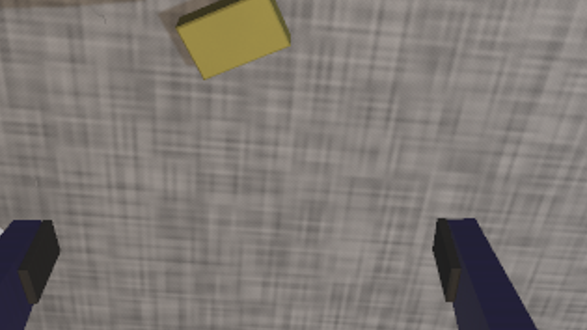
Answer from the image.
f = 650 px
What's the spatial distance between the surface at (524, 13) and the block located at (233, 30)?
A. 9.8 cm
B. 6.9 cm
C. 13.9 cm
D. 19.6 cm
A
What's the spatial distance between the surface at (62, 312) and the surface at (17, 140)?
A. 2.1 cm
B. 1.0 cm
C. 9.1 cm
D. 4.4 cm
C
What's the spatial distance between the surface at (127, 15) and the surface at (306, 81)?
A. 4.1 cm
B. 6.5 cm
B
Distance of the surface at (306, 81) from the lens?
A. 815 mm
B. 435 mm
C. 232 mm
C
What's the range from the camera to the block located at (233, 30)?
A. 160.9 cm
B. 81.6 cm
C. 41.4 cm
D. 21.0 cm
D
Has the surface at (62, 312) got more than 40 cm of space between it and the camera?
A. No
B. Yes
A
